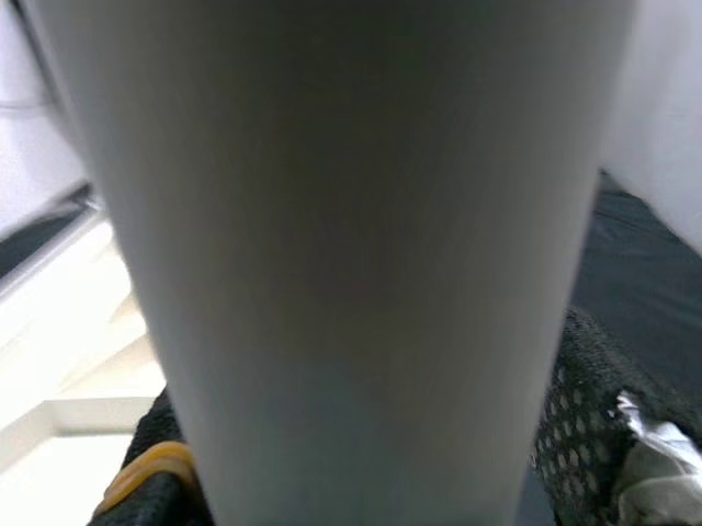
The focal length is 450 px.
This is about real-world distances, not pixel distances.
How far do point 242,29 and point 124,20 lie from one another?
10mm

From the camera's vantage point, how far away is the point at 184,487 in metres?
0.060

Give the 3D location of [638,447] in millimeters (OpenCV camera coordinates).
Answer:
(37, 25, 56)

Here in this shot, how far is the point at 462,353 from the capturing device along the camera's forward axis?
5.1cm

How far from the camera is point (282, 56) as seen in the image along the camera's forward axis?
0.120ft

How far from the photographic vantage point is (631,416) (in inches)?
2.25

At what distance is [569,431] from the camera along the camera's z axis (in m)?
0.063

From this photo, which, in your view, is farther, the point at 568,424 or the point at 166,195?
the point at 568,424

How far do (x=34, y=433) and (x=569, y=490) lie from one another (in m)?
0.355

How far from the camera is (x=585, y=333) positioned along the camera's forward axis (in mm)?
68

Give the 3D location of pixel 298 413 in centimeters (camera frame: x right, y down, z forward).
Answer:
(-0.6, 1.9, 5.3)

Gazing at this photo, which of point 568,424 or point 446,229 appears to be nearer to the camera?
point 446,229

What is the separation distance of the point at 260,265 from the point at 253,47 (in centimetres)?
2.0

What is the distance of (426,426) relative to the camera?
2.15 inches

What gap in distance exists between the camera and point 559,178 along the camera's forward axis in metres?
0.046

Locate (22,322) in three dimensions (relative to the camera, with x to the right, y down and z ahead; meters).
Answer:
(-0.302, 0.061, 0.400)

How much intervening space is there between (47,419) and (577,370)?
361 millimetres

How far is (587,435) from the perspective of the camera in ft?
0.198

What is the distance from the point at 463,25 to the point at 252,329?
0.036 m

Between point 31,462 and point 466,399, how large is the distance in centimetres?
35.0
